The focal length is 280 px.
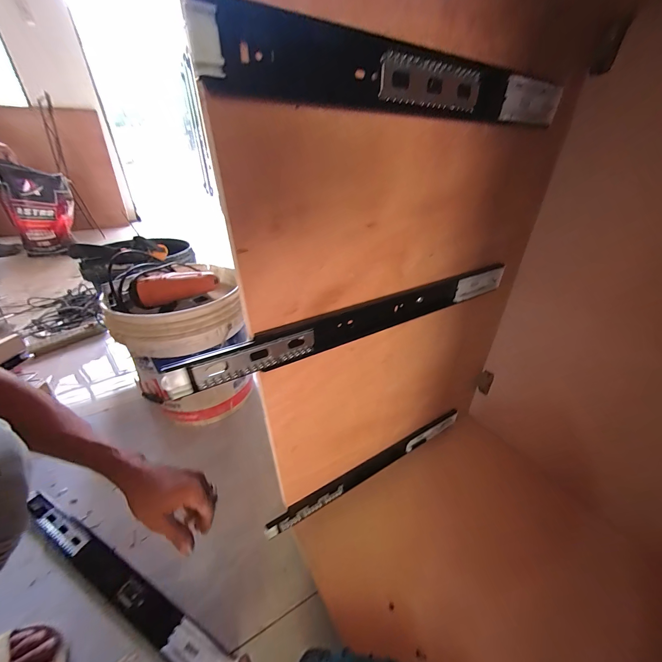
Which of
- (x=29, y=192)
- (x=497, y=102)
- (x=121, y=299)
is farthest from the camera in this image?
(x=29, y=192)

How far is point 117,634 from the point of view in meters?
0.40

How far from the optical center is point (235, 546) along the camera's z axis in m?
0.49

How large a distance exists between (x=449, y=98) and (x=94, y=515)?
82.9cm

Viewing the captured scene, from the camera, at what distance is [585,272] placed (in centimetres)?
51.3

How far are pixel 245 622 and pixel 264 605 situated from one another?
1.19 inches

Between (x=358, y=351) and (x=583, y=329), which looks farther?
(x=583, y=329)

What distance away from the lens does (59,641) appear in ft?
1.25

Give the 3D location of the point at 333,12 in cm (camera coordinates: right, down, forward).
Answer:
(0.2, -21.7, 19.4)

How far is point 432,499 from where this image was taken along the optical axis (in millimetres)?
521

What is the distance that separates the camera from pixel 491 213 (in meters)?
0.38

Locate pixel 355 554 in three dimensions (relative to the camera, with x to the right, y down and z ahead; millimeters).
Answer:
(41, 373, 475)

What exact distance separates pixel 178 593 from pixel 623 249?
0.91 meters

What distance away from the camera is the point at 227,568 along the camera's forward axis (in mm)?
467

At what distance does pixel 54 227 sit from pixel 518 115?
2676 millimetres

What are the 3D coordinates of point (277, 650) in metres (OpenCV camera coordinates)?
(-0.073, 0.438, 0.389)

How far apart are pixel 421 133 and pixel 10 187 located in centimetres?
269.7

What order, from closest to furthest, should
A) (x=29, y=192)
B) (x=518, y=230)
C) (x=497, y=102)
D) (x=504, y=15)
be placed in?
(x=504, y=15) → (x=497, y=102) → (x=518, y=230) → (x=29, y=192)

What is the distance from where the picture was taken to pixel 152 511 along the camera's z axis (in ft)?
1.17

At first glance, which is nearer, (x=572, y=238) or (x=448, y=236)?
(x=448, y=236)

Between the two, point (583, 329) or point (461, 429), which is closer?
point (583, 329)

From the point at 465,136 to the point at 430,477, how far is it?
0.55 metres

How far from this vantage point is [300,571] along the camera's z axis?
0.47 meters
